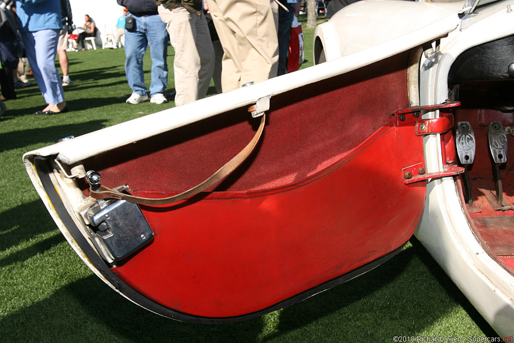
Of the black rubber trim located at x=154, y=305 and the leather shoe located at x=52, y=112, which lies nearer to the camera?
The black rubber trim

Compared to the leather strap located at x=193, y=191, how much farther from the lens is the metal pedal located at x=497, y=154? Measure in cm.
55 centimeters

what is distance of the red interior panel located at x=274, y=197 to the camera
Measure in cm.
143 centimeters

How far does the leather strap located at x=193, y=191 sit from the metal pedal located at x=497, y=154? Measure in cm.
100 centimeters

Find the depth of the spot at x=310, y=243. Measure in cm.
148 centimeters

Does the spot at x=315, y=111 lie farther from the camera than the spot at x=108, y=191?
Yes

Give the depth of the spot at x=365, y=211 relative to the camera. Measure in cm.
152 centimeters

